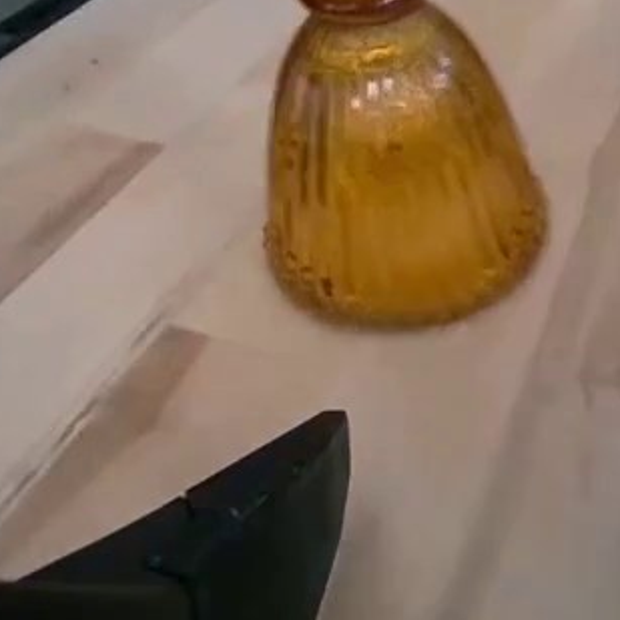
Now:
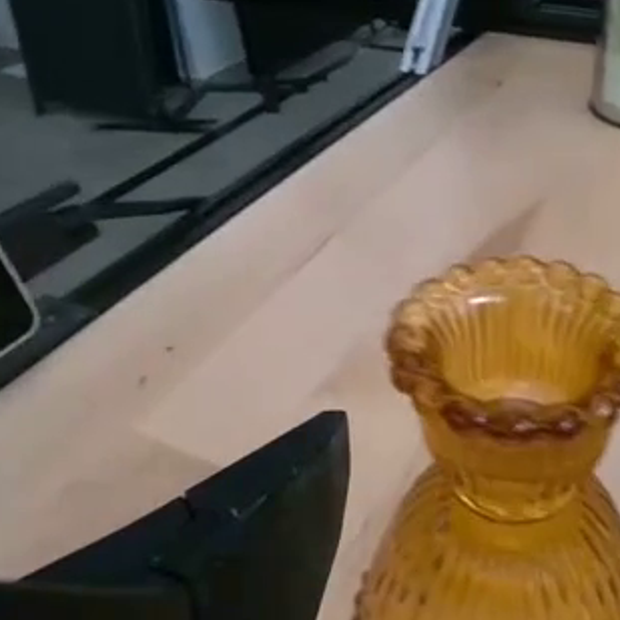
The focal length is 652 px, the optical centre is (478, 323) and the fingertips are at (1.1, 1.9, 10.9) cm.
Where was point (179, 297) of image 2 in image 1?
[97, 23]
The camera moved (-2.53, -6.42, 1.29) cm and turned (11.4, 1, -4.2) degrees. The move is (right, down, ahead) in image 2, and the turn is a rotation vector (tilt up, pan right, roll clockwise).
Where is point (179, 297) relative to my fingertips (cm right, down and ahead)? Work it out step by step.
Match in image 1: (97, 23)
Lens distortion: small
With the camera's turn undone = (97, 23) rotated by (-11.4, -1, 4.2) degrees = (126, 142)
Shift in y = 142 - 297 = -155 px
Pixels from centre = 142 - 323 = -181 px
Depth = (focal length × move down - pixels from centre × move ahead) / shift = (652 × (-6.42) - (-181) × 1.29) / (-155) = (-4185.84 - (-233.49)) / (-155) = -3952.35 / (-155) = 25.5 cm
Right of the camera = (x - centre x) × depth / focal length = (179 - 478) × 25.5 / 652 = -11.7 cm
Down from the camera = (y - centre y) × depth / focal length = (297 - 323) × 25.5 / 652 = -1.0 cm
Offset = (right, down, depth) - fingertips = (-11.7, -1.0, 25.5) - (1.1, 1.9, 10.9) = (-12.8, -2.9, 14.6) cm
Would closing now pinch that exact spot? no
